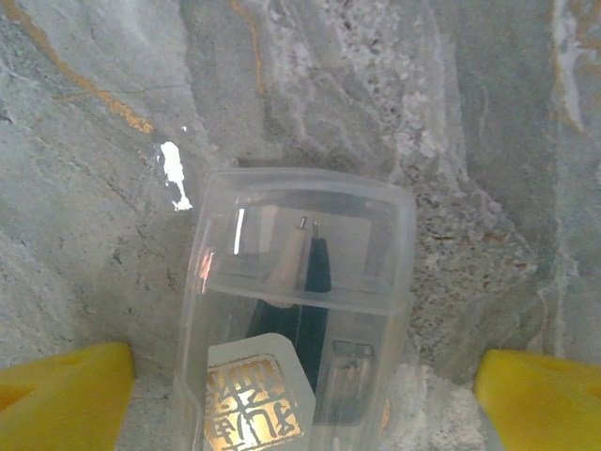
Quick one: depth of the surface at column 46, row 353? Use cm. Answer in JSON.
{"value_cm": 9.2}

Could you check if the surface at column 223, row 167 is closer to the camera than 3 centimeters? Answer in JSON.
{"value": false}

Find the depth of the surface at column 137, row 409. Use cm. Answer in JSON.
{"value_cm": 9.5}

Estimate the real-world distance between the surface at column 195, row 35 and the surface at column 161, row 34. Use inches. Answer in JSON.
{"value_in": 0.3}

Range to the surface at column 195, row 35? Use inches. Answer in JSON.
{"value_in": 2.8}

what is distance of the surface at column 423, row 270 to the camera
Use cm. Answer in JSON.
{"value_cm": 8.2}

